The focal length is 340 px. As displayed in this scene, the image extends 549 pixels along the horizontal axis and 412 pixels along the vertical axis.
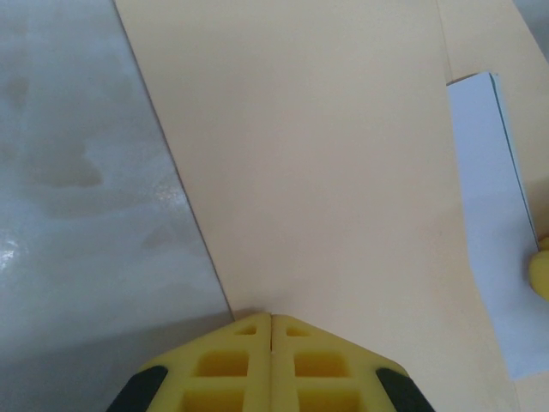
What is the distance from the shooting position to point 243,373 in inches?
2.91

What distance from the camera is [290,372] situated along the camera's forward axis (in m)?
0.06

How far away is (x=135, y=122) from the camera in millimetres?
77

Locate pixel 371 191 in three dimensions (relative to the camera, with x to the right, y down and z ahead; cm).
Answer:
(3.3, -0.6, 11.0)

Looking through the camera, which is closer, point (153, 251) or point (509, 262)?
point (153, 251)

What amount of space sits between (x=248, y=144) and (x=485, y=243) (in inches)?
4.20

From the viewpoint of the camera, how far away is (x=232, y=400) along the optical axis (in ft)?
0.20

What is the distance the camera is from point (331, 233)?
0.339 feet

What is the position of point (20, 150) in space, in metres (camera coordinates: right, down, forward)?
(-0.050, -0.012, 0.067)

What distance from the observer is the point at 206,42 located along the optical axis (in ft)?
0.27

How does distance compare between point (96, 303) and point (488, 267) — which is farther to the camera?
point (488, 267)

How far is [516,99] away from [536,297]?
0.283ft

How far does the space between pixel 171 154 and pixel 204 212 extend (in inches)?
0.63

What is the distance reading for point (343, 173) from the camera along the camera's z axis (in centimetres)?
10.4

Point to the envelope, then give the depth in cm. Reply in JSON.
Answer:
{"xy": [326, 172], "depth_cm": 10.1}

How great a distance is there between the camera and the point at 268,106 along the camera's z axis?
92 mm

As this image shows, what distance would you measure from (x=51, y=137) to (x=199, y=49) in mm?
39

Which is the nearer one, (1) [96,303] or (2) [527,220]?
(1) [96,303]
